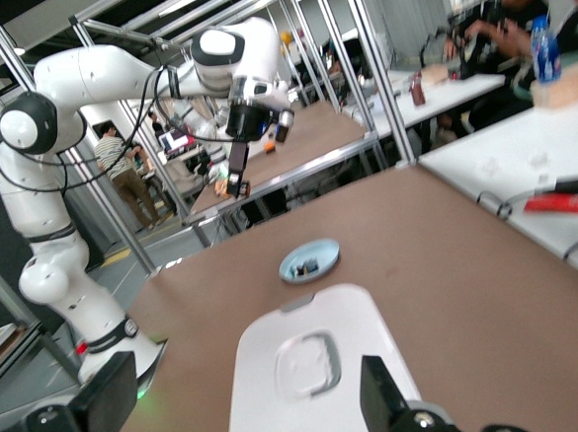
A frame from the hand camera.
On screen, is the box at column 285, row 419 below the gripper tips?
yes

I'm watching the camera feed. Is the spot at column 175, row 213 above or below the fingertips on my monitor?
above

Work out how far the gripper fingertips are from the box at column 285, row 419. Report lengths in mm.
roughly 328 millimeters

